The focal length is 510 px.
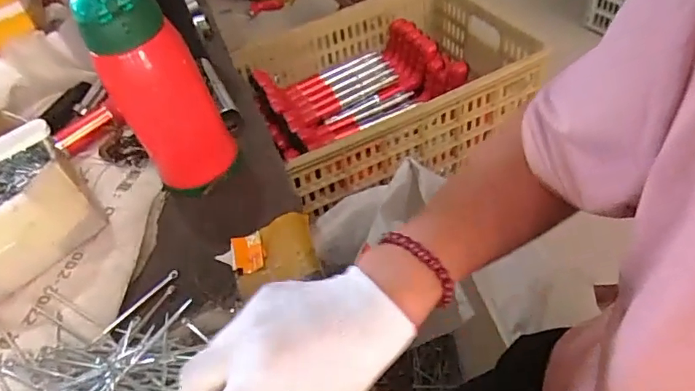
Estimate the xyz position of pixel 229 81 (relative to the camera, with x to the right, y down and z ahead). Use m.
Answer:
(-0.153, -0.148, 0.662)

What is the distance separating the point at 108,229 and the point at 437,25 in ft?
3.638

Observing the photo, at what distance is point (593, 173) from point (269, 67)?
1.133 meters

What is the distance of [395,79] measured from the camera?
4.145ft

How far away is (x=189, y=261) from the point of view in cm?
45.2

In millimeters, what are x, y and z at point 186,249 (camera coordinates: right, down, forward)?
(-145, 49, 457)

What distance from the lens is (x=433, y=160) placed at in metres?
1.087

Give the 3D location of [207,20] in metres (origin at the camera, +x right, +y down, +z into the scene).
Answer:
(-0.198, -0.249, 0.725)

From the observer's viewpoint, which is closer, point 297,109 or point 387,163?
point 387,163

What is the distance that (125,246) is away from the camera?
0.462 meters

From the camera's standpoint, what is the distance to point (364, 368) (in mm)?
297

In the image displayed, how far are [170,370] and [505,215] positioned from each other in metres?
0.273

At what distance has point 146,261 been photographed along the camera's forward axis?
1.499 feet

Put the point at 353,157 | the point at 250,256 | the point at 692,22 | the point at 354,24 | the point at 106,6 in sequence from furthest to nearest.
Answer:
the point at 354,24, the point at 353,157, the point at 250,256, the point at 106,6, the point at 692,22

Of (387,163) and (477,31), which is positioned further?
(477,31)

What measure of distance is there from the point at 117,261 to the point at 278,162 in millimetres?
184

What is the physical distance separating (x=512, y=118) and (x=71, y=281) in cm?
90.9

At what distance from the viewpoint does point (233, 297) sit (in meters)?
0.420

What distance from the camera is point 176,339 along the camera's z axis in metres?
0.396

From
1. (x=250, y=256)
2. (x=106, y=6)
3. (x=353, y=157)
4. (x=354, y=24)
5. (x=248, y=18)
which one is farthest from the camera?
(x=248, y=18)

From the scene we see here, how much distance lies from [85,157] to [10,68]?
22.0 centimetres

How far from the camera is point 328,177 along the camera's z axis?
97.2cm
